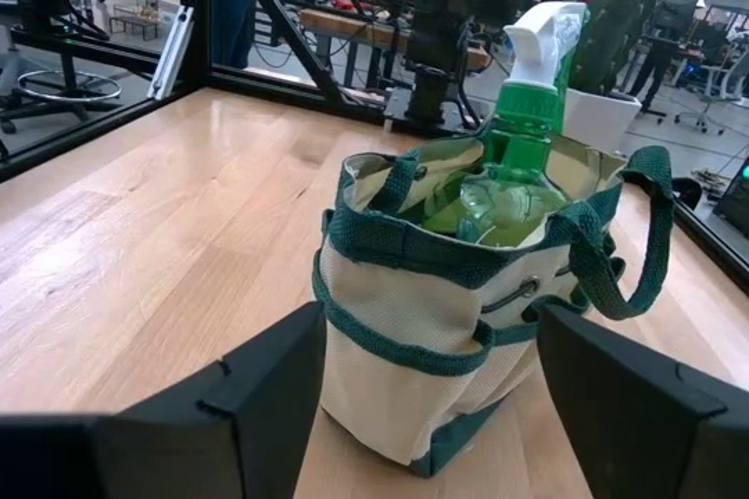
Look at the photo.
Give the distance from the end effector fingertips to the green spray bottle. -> 121 millimetres.
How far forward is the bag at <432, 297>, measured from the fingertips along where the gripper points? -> 42 millimetres.
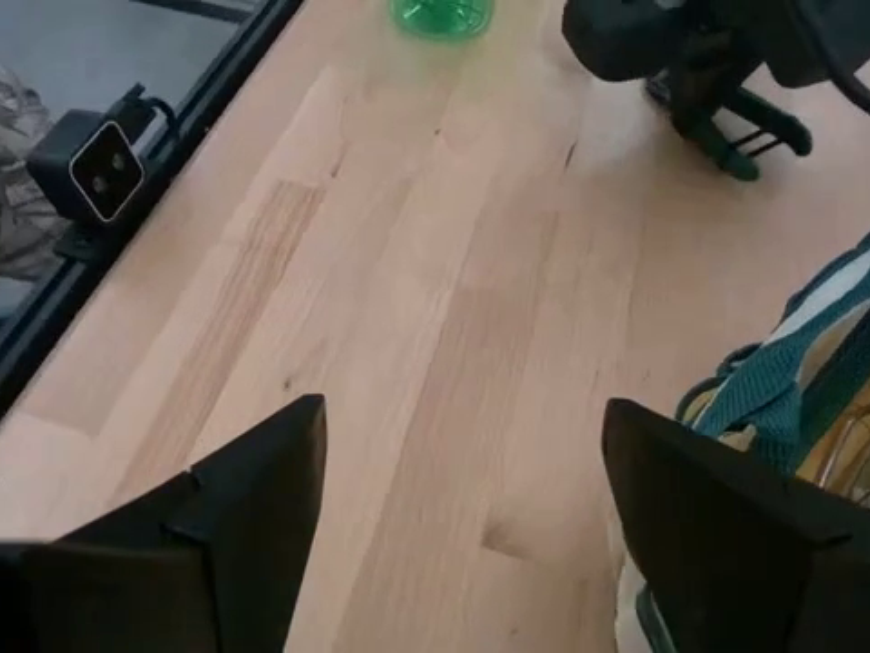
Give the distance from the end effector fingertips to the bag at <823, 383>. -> 151 millimetres.
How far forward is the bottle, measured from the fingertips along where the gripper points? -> 395 millimetres.
